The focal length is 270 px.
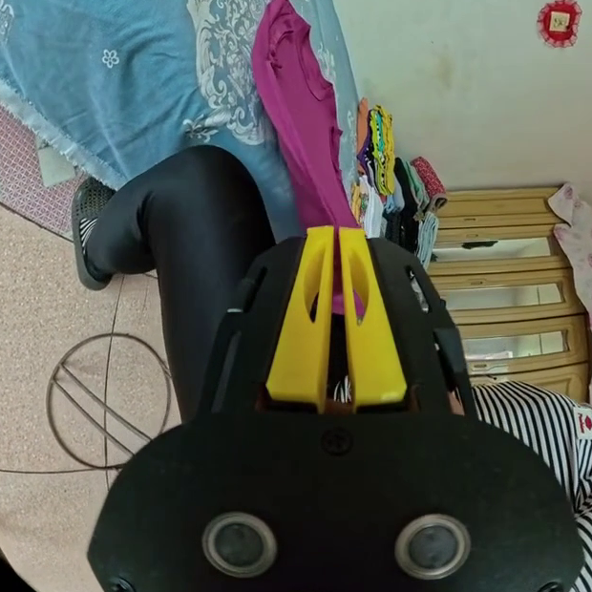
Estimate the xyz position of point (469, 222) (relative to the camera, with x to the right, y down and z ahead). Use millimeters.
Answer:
(1657, -646, 2150)

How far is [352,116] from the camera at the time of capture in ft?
4.157

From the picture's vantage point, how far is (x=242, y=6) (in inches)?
12.89

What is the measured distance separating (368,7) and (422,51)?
0.426 meters

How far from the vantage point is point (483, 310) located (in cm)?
204.9

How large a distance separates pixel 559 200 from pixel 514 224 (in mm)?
622

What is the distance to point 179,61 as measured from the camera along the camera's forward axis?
0.260 metres

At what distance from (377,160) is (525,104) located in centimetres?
126.7

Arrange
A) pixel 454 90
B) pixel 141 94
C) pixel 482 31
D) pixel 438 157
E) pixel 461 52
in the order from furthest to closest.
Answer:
pixel 438 157
pixel 454 90
pixel 461 52
pixel 482 31
pixel 141 94

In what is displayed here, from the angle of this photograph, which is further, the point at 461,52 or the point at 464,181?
the point at 464,181

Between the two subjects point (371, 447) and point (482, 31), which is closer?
point (371, 447)

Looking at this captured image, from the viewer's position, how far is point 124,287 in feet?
2.996

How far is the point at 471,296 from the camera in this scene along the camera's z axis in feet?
6.997

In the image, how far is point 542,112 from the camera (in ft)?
3.503

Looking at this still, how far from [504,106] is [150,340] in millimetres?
2512

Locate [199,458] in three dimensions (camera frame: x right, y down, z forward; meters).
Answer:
(-0.022, 0.037, 0.054)

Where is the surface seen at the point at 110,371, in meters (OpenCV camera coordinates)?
(-0.684, 0.307, 0.866)

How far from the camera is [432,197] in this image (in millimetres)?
1766

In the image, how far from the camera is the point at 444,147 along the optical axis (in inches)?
68.66

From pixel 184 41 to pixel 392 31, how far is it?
4.672 ft

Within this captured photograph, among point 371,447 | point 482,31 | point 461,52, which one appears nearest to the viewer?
point 371,447

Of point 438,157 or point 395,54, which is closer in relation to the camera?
point 395,54

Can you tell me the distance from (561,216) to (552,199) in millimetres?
210
